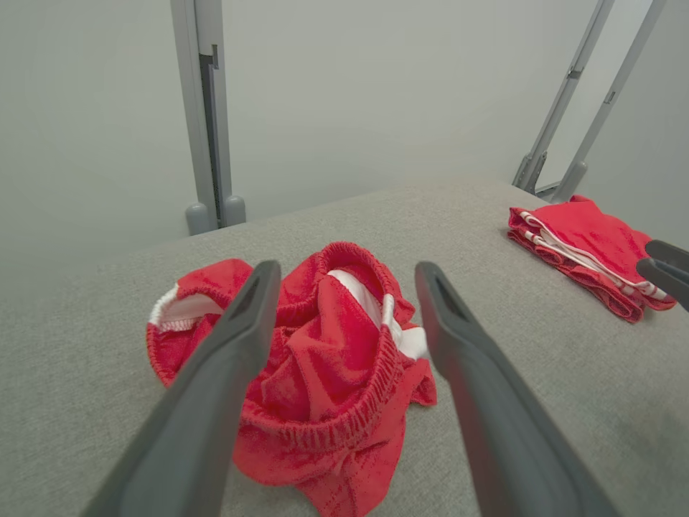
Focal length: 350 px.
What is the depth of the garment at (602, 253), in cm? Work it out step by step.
Actual size ≈ 17.8 cm
Edges: (539, 208), (673, 305)
Apparent size = √((673 - 539)² + (305 - 208)²) = 165 px
Distance = focal length · actual size / apparent size = 350 · 17.8 / 165 = 37.8 cm
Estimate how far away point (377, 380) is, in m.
0.161
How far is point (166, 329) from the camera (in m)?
0.191
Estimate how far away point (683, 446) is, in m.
0.253
